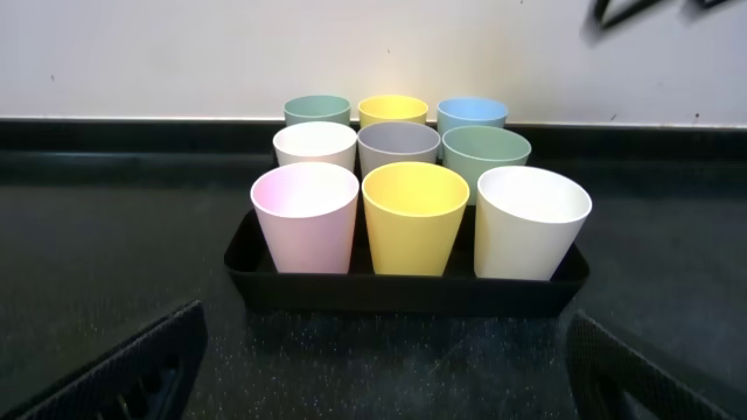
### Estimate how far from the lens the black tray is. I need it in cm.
27.6 cm

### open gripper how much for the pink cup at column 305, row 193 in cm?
6.6 cm

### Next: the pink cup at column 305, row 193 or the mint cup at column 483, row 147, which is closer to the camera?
The pink cup

